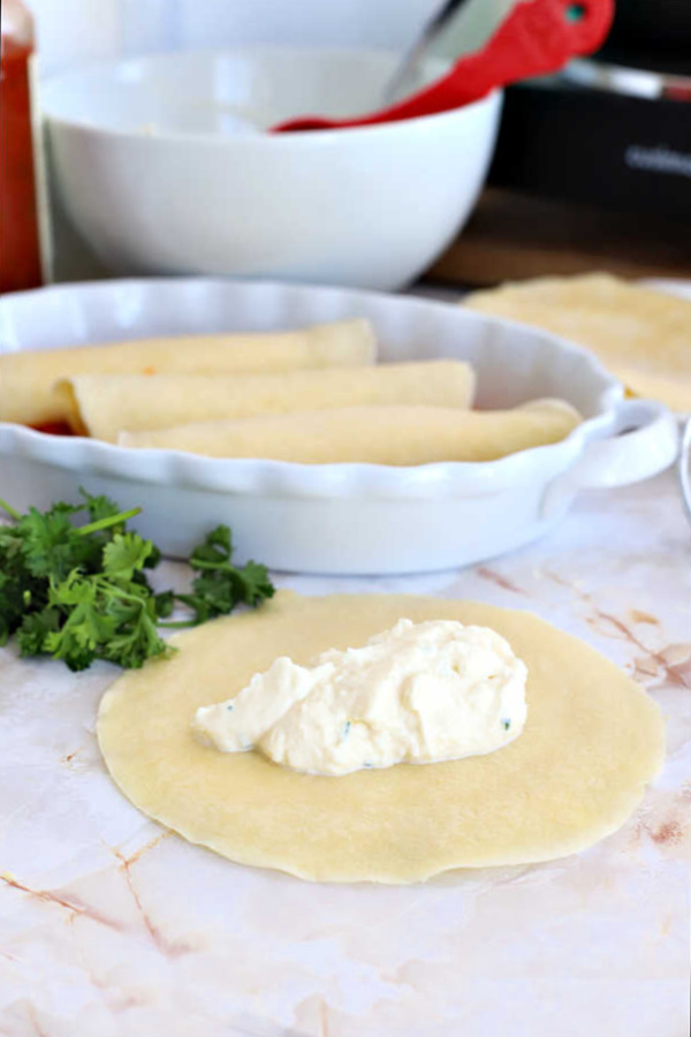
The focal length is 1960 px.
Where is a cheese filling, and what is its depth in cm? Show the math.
Location: (379, 702)
Edges: (195, 729), (524, 679)
Size in the image = sqrt((524 - 195)**2 + (729 - 679)**2) = 333 px
Actual size ~ 10.7 cm
Distance from the camera = focal length * actual size / size in the image = 1960 * 10.7 / 333 = 63.0 cm
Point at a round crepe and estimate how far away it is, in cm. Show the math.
Location: (402, 800)
Edges: (103, 744), (660, 763)
Size in the image = sqrt((660 - 103)**2 + (763 - 744)**2) = 557 px
Actual size ~ 17.7 cm
Distance from the camera = focal length * actual size / size in the image = 1960 * 17.7 / 557 = 62.3 cm
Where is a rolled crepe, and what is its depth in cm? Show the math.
Location: (374, 434)
Edges: (119, 441), (578, 421)
Size in the image = sqrt((578 - 119)**2 + (441 - 421)**2) = 459 px
Actual size ~ 17.6 cm
Distance from the camera = focal length * actual size / size in the image = 1960 * 17.6 / 459 = 75.2 cm
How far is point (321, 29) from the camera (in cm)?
116.2
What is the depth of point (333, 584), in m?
0.732
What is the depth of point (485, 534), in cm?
73.5
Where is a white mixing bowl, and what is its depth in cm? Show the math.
Location: (253, 182)
Edges: (53, 151), (481, 182)
Size in the image = sqrt((481 - 53)**2 + (182 - 151)**2) = 429 px
Actual size ~ 19.7 cm
Distance from the camera = focal length * actual size / size in the image = 1960 * 19.7 / 429 = 90.0 cm
